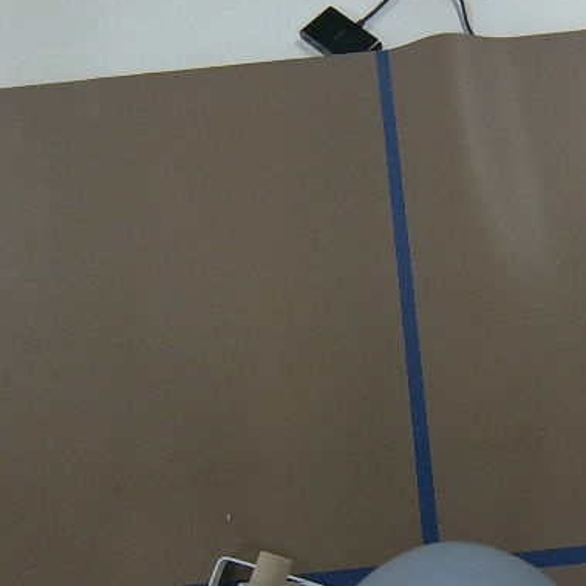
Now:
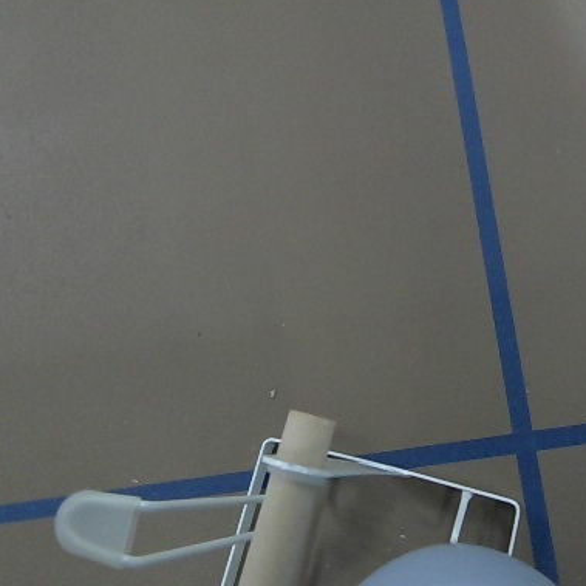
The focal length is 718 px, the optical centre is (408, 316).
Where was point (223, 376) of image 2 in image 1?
[187, 500]
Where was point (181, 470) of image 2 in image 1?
[144, 581]
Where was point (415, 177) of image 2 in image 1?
[361, 342]
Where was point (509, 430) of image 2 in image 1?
hidden
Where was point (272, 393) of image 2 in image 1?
[228, 517]
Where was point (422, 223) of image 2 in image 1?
[364, 381]
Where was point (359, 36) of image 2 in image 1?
[324, 224]
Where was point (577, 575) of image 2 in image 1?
out of view
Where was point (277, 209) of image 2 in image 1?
[245, 360]
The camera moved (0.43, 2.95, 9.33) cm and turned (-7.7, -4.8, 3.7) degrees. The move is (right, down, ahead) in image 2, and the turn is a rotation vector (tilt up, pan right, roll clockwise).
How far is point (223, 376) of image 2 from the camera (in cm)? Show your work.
Same point in image 1: (187, 500)
Lens distortion: small
Corrected for the turn = (187, 500) rotated by (7.7, 4.8, -3.7) degrees = (265, 409)
Shift in x = 265 - 223 = 42 px
Pixels from centre = 265 - 408 = -143 px
Depth = (focal length · move right - pixels from centre · move ahead) / shift = (718 · 0.43 - (-143) · 9.33) / 42 = (308.74 - (-1334.19)) / 42 = 1642.93 / 42 = 39.1 cm
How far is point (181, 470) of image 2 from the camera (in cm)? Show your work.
Same point in image 1: (144, 581)
Lens distortion: small
Corrected for the turn = (144, 581) rotated by (7.7, 4.8, -3.7) degrees = (233, 484)
Shift in x = 233 - 181 = 52 px
Pixels from centre = 233 - 408 = -175 px
Depth = (focal length · move right - pixels from centre · move ahead) / shift = (718 · 0.43 - (-175) · 9.33) / 52 = (308.74 - (-1632.75)) / 52 = 1941.49 / 52 = 37.3 cm
